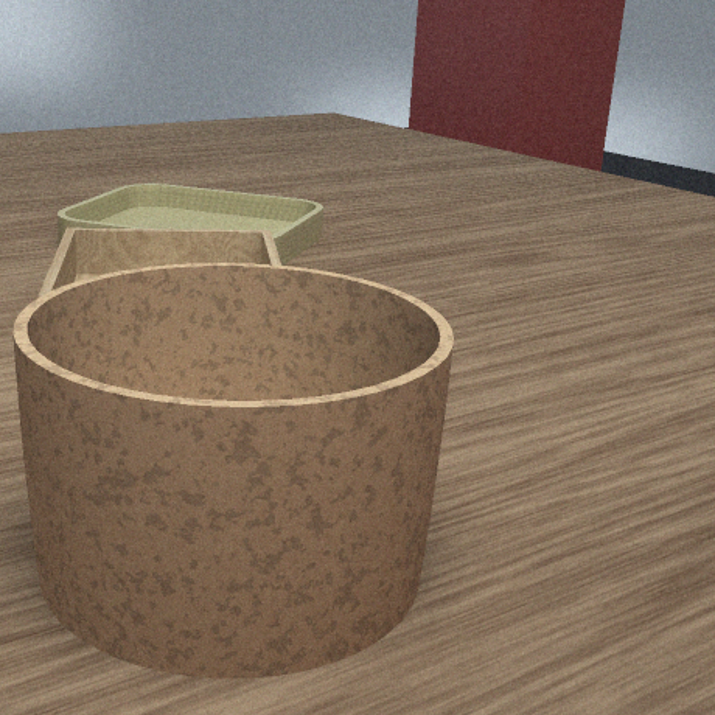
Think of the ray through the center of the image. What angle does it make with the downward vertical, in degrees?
Roughly 70 degrees.
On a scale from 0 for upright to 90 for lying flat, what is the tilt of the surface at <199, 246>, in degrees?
Roughly 0 degrees.
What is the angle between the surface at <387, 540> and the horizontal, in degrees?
Roughly 87 degrees.
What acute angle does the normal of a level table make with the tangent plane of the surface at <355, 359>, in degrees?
Roughly 2 degrees.
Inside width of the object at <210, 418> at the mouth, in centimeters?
Roughly 10.4 centimetres.
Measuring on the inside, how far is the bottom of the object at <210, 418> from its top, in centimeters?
Roughly 6.6 centimetres.
